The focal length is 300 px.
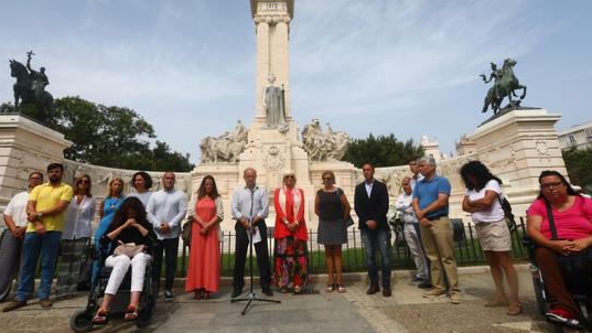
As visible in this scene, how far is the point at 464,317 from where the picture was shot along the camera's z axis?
3.43 metres

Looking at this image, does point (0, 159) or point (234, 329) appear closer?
point (234, 329)

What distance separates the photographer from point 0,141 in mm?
9028

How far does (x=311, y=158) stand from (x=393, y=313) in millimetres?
11976

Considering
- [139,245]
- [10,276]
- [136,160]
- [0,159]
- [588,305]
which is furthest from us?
[136,160]

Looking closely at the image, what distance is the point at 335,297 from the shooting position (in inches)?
174

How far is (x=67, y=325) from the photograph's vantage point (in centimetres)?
329

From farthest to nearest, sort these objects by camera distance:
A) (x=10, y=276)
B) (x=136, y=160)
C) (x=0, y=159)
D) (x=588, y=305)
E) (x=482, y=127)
(x=136, y=160) → (x=482, y=127) → (x=0, y=159) → (x=10, y=276) → (x=588, y=305)

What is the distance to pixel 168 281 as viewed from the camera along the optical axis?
4.52m

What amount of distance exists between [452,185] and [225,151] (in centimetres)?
1372

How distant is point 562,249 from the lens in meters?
2.79

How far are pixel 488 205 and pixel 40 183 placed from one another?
646 centimetres

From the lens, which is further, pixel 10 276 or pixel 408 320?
pixel 10 276

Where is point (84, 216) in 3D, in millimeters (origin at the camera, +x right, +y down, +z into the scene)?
(-3405, 801, 4803)

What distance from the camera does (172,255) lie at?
4.51 metres

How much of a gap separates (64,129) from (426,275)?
35015mm

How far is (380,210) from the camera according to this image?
470 cm

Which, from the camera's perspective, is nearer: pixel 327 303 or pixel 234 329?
pixel 234 329

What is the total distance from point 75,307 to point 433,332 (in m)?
4.38

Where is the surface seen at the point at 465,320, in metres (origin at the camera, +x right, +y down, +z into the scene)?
(1.78, 1.62, 3.32)

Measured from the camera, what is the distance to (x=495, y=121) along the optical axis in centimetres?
1271

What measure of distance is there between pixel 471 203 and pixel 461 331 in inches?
59.3

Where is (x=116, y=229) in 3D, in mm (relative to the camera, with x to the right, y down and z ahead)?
(-2133, 747, 3558)
